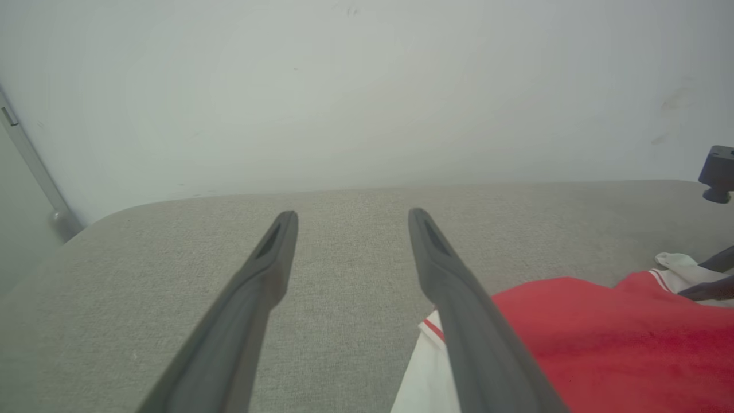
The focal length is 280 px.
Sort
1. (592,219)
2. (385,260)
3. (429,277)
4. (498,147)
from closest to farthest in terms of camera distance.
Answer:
(429,277), (385,260), (592,219), (498,147)

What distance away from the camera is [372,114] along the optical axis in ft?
1.83

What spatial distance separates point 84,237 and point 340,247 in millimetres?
339

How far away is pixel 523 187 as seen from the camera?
45.0 centimetres

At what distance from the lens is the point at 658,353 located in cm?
19.0

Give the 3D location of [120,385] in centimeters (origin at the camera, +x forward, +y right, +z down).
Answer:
(18.6, -17.4, 13.3)

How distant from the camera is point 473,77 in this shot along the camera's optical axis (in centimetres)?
54.1

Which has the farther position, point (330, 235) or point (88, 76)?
point (88, 76)

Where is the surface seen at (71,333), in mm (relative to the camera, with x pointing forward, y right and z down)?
(221, -249, 115)

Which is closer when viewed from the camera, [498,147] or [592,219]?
[592,219]

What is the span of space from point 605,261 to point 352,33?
1.614ft

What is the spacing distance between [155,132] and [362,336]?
0.56 meters

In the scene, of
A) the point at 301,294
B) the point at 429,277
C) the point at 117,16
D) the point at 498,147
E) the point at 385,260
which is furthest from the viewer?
the point at 498,147

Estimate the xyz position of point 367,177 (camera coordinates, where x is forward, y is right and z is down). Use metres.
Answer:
(0.624, 0.004, -0.046)

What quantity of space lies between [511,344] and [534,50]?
2.088 feet

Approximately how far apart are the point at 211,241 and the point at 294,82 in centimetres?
32.9

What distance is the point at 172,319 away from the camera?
0.760 ft

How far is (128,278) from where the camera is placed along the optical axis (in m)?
0.27

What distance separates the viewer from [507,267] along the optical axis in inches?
11.14

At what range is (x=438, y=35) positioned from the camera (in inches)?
19.63

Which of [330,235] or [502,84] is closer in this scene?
[330,235]

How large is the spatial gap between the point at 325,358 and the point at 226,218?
0.24m

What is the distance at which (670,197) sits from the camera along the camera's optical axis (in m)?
0.42
